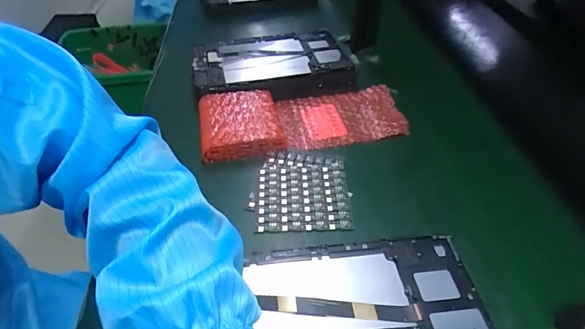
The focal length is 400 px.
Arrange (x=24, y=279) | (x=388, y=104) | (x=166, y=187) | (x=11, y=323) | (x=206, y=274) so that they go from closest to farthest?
1. (x=206, y=274)
2. (x=166, y=187)
3. (x=11, y=323)
4. (x=24, y=279)
5. (x=388, y=104)

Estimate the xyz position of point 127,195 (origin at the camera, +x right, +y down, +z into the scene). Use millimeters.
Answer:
(-117, 22, 277)

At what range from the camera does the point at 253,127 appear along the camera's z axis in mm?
529

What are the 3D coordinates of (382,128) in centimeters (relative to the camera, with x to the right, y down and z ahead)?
(12.2, -4.8, 53.9)

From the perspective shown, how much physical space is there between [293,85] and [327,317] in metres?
0.38

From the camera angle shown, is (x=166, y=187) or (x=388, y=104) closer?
(x=166, y=187)

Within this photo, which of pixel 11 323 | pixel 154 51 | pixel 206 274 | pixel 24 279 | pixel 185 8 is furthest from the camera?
pixel 154 51

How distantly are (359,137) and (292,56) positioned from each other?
21.6 cm

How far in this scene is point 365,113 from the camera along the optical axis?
1.863 feet

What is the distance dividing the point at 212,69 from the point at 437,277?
0.47 metres

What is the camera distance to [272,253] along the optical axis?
368 mm

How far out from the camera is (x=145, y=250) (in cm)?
25.6

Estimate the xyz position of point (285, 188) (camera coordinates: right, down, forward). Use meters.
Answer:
(-0.008, 0.028, 0.462)

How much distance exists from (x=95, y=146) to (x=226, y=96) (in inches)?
12.16

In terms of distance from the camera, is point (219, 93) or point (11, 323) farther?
point (219, 93)

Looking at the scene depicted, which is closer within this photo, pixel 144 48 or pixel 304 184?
pixel 304 184

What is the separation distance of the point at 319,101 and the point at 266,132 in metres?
0.12

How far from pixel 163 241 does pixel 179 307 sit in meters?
0.05

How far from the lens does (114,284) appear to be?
24.9 cm

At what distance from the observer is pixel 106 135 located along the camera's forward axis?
11.86 inches

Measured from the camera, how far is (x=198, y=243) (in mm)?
291

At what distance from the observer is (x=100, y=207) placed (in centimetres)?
27.0

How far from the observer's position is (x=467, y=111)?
104.9 centimetres
